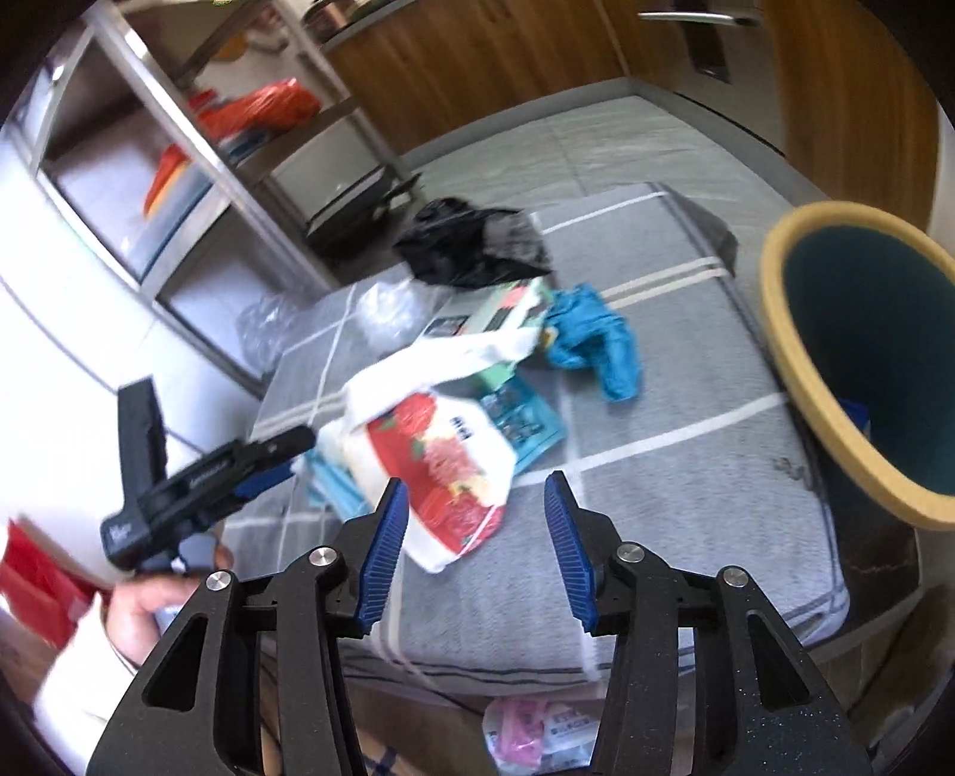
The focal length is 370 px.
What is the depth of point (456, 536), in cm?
18.9
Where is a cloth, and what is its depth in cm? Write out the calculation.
Location: (595, 338)
Edges: (552, 305), (638, 392)
Span in pixels = sqrt((638 - 552)^2 + (392 - 305)^2) = 122 px
Real span ≈ 7.3 cm
Depth = focal length * real span / span in pixels = 370 * 7.3 / 122 = 22.1 cm
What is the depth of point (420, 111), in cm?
123.9
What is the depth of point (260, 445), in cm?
19.7
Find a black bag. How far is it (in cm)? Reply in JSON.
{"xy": [455, 243], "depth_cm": 25.9}
